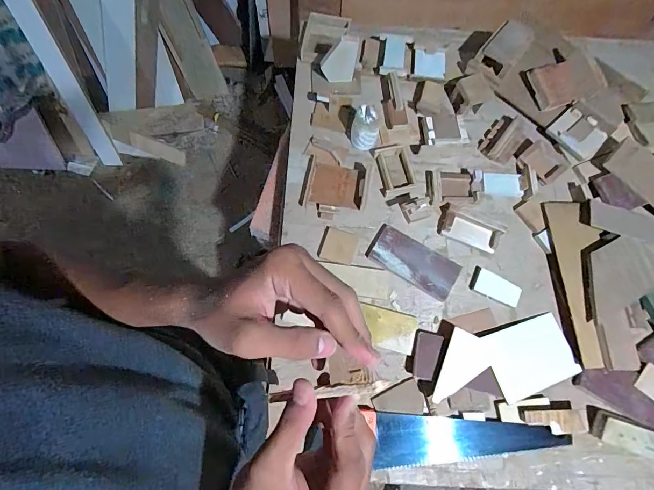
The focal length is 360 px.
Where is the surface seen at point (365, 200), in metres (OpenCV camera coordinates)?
(0.091, -0.106, 0.840)

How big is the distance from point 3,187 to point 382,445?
2.039m

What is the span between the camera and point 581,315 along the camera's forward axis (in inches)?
30.17

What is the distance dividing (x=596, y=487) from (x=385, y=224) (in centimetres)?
66.8

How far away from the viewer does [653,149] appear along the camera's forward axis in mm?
881

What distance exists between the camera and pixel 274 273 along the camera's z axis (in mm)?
238

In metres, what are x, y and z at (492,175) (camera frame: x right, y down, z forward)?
(0.402, -0.169, 0.864)

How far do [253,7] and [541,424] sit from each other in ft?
6.143

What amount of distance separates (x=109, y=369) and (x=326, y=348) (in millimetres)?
167

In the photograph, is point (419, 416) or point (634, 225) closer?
point (419, 416)

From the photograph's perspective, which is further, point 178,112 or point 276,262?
point 178,112

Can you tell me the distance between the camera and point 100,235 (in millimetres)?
1667

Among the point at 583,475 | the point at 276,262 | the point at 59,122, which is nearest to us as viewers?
the point at 276,262

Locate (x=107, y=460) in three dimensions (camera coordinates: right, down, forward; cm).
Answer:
(-13.7, 13.4, 22.1)

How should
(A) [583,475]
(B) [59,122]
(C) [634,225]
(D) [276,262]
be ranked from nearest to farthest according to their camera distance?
(D) [276,262], (A) [583,475], (C) [634,225], (B) [59,122]

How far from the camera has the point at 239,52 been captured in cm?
181.3

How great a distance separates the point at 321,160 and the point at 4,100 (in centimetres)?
165.2

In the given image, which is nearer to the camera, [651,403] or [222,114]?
[651,403]

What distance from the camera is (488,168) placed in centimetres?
88.9

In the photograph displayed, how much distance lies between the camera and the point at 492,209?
854mm

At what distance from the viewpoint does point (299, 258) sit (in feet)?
0.795

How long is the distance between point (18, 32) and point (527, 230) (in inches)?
76.61

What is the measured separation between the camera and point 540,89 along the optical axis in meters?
0.905
